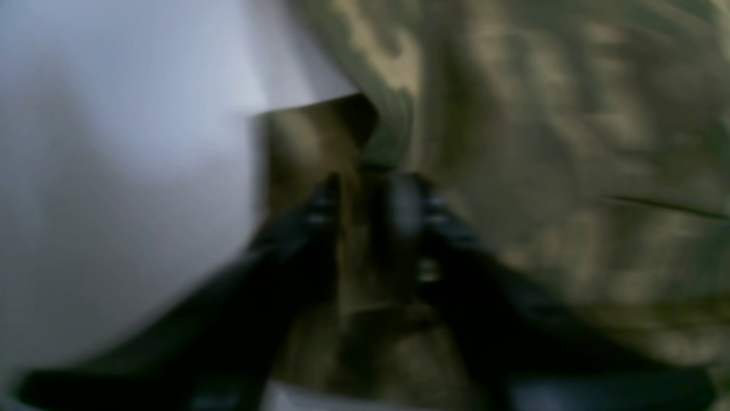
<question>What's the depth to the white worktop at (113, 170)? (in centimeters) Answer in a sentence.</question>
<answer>The white worktop at (113, 170) appears at a camera distance of 17.5 centimeters.</answer>
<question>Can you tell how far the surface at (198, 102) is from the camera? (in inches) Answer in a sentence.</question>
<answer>The depth of the surface at (198, 102) is 6.3 inches.</answer>
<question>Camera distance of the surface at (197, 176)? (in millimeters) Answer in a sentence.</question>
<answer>The surface at (197, 176) is at a depth of 165 millimeters.</answer>
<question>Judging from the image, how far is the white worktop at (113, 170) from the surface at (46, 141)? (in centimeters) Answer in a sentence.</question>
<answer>The straight-line distance between the white worktop at (113, 170) and the surface at (46, 141) is 5.1 centimeters.</answer>
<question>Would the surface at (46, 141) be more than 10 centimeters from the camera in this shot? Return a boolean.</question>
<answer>True</answer>
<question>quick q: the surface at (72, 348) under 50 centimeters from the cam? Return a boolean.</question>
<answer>True</answer>
